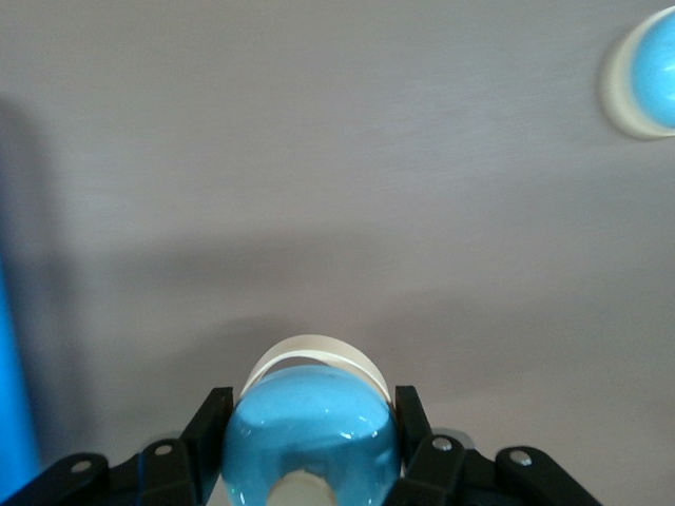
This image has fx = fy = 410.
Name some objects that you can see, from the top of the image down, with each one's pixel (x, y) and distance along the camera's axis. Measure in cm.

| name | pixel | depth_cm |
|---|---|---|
| white ring | [618, 99] | 21.4 |
| white ring | [333, 352] | 14.5 |
| blue plastic object | [327, 423] | 11.9 |

